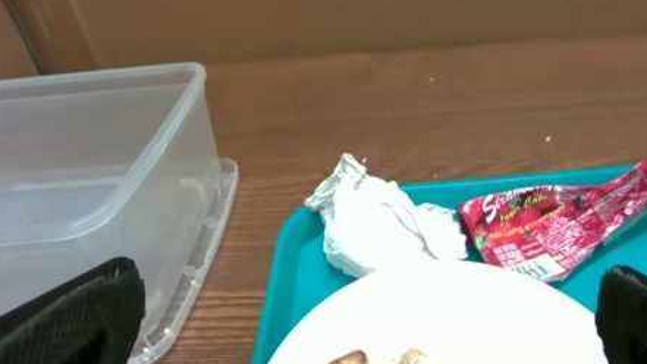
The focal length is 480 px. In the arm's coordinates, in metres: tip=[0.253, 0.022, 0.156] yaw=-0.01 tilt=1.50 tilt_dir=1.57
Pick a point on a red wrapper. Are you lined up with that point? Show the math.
Red wrapper: at (539, 226)
Where the gripper would land if lowered straight down: below the image
Error right in the image ≈ 0.093 m
Error up in the image ≈ 0.162 m
Image right, in the arm's axes = (cos(yaw), sin(yaw)) = (cos(-0.01), sin(-0.01)) = (1.000, -0.010)
Image up, in the arm's axes = (-sin(yaw), cos(yaw)) = (0.010, 1.000)
Move = error right × image right + error up × image up = 0.093 × (1.000, -0.010) + 0.162 × (0.010, 1.000) = (0.095, 0.161) m
Goal = tip + move = (0.253, 0.022) + (0.095, 0.161) = (0.348, 0.183) m
Length of the move = √(0.095² + 0.161²) = 0.187 m
Lined up (within 0.02 m)? 0.187 ≥ 0.02, so no
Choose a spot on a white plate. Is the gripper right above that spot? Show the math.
White plate: at (467, 311)
Where the gripper would land if lowered straight down: below the image
Error right in the image ≈ 0.039 m
Error up in the image ≈ 0.103 m
Image right, in the arm's axes = (cos(yaw), sin(yaw)) = (cos(-0.01), sin(-0.01)) = (1.000, -0.010)
Image up, in the arm's axes = (-sin(yaw), cos(yaw)) = (0.010, 1.000)
Move = error right × image right + error up × image up = 0.039 × (1.000, -0.010) + 0.103 × (0.010, 1.000) = (0.040, 0.103) m
Goal = tip + move = (0.253, 0.022) + (0.040, 0.103) = (0.293, 0.125) m
Length of the move = √(0.040² + 0.103²) = 0.110 m
Lined up (within 0.02 m)? 0.110 ≥ 0.02, so no
